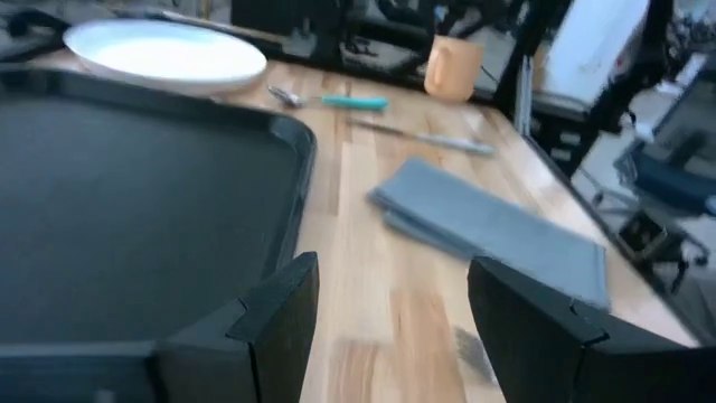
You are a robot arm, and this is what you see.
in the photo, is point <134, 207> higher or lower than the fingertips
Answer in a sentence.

Point <134, 207> is higher in the photo.

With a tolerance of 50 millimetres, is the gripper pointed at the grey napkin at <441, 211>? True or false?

false

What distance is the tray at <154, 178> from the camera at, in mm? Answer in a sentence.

The distance between the lens and the tray at <154, 178> is 274 millimetres.

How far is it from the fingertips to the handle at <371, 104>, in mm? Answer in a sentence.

From the fingertips, the distance to the handle at <371, 104> comes to 343 millimetres.

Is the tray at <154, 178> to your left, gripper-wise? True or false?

true

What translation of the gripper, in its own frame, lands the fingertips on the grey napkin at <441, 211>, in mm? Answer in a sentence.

The fingertips will meet the grey napkin at <441, 211> after a gripper-frame move of 57 millimetres right, 55 millimetres down and 192 millimetres forward.

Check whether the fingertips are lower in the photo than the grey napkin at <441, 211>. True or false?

True.

